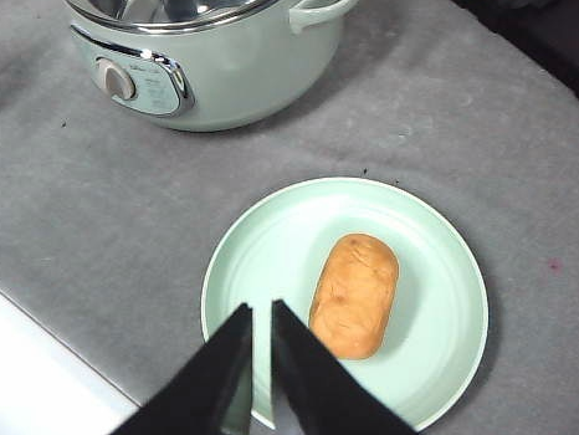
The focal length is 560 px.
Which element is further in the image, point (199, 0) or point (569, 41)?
point (199, 0)

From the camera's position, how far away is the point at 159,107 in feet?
1.502

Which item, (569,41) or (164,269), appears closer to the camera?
(164,269)

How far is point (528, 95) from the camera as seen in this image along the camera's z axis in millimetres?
505

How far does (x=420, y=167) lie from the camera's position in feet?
1.572

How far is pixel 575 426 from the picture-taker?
1.229 feet

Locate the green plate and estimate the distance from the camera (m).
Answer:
(262, 262), 0.442 m

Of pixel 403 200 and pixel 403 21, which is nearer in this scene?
pixel 403 200

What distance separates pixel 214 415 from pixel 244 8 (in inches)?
14.77

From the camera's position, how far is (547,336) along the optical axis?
40.4 centimetres

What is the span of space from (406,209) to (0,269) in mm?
341

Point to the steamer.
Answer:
(200, 14)

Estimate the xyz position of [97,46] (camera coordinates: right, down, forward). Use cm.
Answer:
(-15.1, -13.5, 43.1)

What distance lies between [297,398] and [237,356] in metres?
0.012

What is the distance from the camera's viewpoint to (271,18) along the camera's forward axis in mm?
414

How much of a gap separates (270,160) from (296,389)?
42.3 centimetres

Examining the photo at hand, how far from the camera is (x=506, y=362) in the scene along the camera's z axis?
0.398 metres

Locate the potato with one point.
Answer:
(355, 295)

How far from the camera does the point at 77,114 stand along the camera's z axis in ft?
1.795

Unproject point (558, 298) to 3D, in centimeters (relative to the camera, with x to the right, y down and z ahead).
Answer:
(19.0, 5.7, 41.5)
